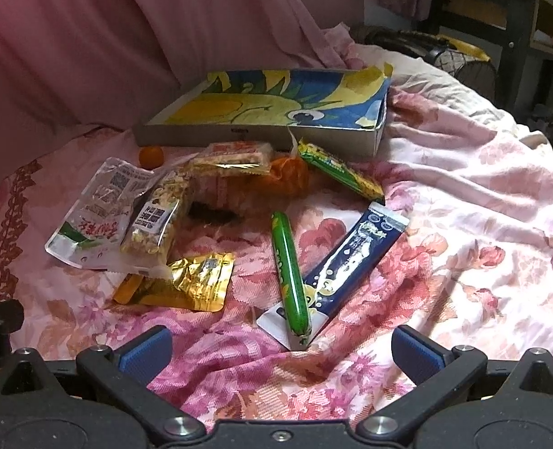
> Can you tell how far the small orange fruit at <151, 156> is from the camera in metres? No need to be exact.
The camera is 0.41 meters from the small orange fruit at <151, 156>.
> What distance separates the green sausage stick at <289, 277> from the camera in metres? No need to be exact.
Estimated at 0.27 meters.
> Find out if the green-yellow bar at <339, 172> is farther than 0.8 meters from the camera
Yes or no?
no
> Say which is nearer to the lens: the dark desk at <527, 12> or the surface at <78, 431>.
The surface at <78, 431> sits closer.
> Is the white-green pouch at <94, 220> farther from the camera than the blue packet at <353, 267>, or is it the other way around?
The white-green pouch.
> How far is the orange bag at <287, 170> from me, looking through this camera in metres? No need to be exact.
It's roughly 0.32 meters from the lens.
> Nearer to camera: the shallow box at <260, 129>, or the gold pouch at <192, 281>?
the gold pouch
